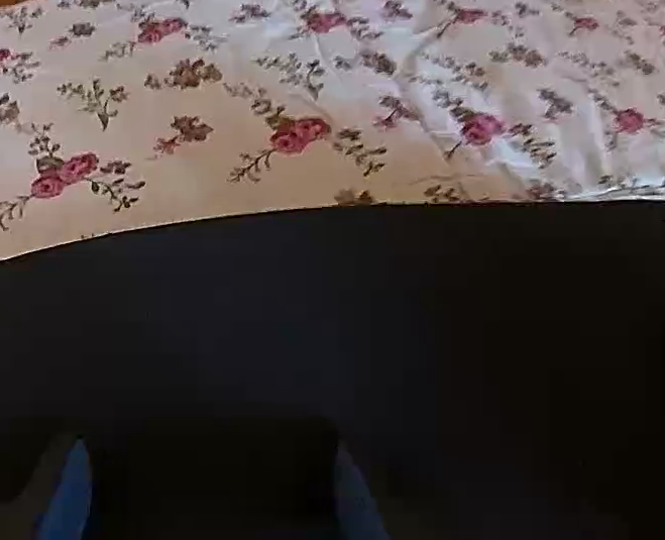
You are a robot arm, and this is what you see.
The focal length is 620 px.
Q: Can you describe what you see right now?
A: I see a pale fabric printed with pink roses and leafy sprigs across the top, with a large, very dark area below it and the tips of my gripper at the bottom.
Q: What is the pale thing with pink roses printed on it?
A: It is a floral cloth, probably a bed sheet.
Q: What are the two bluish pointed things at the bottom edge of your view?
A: They look like the fingertips of my gripper.
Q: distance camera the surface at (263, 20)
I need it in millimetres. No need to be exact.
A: 332 mm
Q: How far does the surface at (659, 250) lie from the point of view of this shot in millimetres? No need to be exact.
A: 179 mm
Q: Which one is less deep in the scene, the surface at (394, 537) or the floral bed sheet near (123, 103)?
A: the surface at (394, 537)
